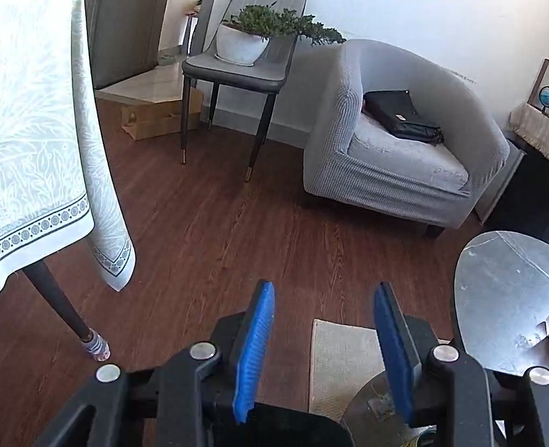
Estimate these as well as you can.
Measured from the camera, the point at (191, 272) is 0.93m away.
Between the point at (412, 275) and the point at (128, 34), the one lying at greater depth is the point at (128, 34).
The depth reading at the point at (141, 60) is 2.21m.
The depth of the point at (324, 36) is 1.23m.
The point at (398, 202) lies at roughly 1.15m from the camera.
